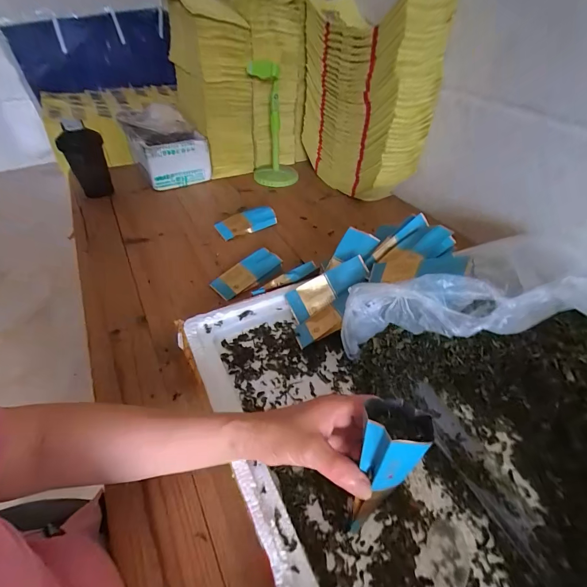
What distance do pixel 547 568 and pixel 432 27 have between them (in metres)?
0.781

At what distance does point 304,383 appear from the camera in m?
0.426

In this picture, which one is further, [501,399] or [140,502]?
[501,399]

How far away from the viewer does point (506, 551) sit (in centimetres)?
29.7

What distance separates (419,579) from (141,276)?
583 mm

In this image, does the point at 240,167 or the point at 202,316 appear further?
the point at 240,167

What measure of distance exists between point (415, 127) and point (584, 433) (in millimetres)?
604

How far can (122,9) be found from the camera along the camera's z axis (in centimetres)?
167.7

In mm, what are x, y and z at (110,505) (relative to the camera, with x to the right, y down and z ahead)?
(-182, 210, 330)

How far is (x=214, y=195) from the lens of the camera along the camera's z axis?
2.710ft

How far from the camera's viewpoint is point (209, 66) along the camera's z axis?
73.4 cm

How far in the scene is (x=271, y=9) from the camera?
0.725m

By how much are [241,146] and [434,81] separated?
0.478 meters

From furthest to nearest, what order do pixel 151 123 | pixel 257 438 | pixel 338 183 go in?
pixel 338 183, pixel 151 123, pixel 257 438

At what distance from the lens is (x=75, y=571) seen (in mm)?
274

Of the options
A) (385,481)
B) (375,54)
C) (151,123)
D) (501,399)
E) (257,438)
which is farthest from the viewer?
(151,123)

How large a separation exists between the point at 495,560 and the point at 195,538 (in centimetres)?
27.6

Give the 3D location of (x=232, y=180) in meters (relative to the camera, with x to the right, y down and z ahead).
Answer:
(-0.168, -0.310, 0.913)

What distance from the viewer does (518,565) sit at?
0.289 meters

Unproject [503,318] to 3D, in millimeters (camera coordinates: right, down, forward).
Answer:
(217, 25, 344)

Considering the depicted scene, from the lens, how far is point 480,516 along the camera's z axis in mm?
319

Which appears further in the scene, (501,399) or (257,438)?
(501,399)

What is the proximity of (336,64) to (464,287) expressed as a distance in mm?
618
